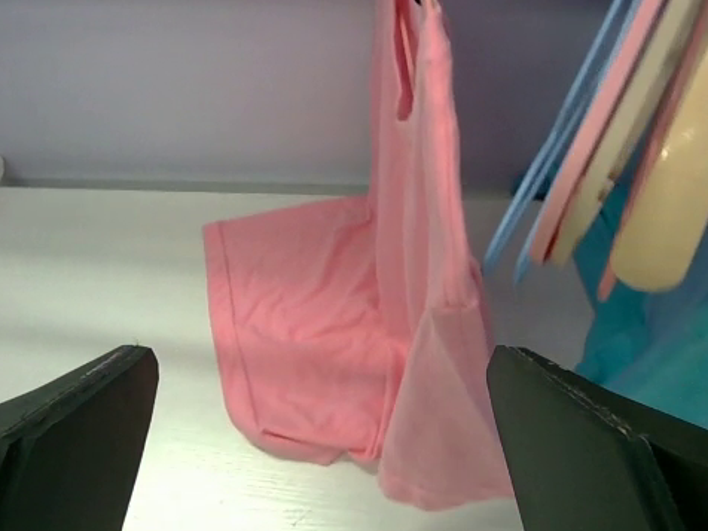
distance camera to the surface at (58, 460) (cm)	9
distance camera to the surface at (189, 351) (cm)	63
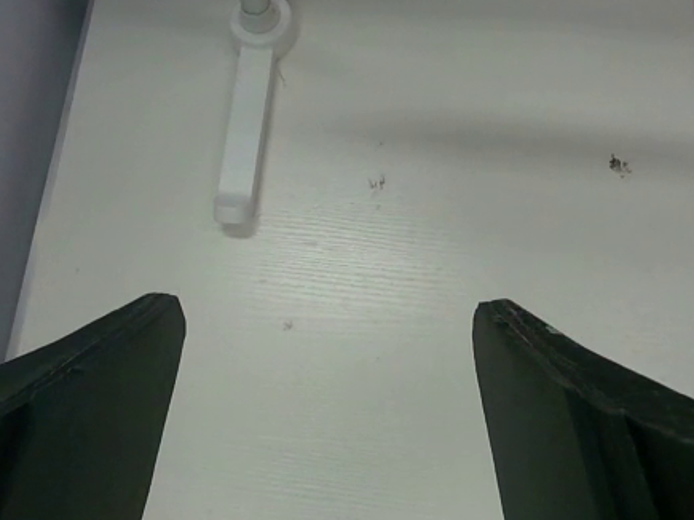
distance camera to the surface at (308, 338) (cm)	49
distance camera to the surface at (214, 329) (cm)	50
